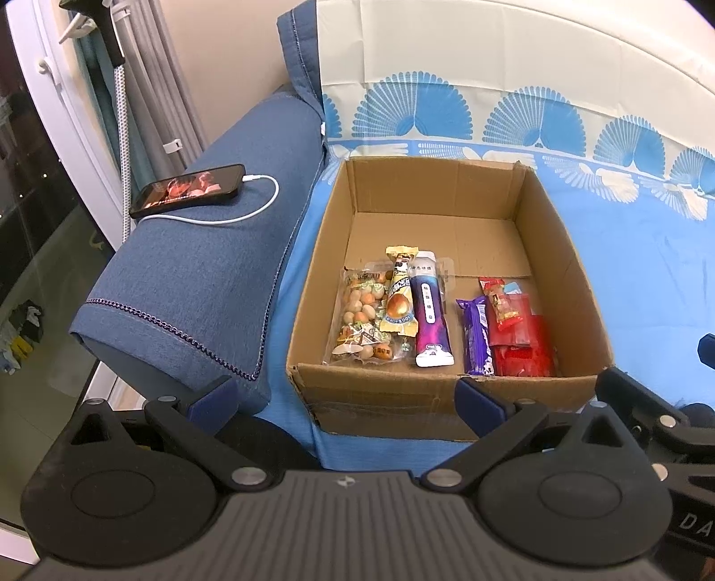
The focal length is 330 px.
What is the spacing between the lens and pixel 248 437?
342 mm

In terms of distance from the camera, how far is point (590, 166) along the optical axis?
0.603 meters

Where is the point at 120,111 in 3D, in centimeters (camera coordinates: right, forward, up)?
(-51.1, 52.4, 42.0)

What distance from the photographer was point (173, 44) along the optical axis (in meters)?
0.694

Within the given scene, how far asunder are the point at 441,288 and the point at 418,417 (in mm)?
170

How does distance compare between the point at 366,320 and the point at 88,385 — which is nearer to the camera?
the point at 366,320

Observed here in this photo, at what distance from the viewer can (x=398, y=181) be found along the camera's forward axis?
47.7 centimetres

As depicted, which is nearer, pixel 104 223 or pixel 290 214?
pixel 290 214

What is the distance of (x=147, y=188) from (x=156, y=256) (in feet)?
0.510

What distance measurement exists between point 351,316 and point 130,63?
76.4cm

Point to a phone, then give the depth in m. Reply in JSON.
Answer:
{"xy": [187, 190], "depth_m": 0.379}

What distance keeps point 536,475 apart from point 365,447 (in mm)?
302

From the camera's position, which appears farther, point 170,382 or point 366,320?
point 366,320

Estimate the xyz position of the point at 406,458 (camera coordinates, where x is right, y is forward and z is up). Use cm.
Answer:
(6.0, 31.4, -16.6)

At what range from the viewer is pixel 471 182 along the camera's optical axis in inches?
17.80

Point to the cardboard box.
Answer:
[447,393]

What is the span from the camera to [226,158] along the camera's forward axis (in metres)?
0.460

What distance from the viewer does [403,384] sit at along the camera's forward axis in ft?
0.812

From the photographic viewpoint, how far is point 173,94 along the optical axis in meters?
0.760
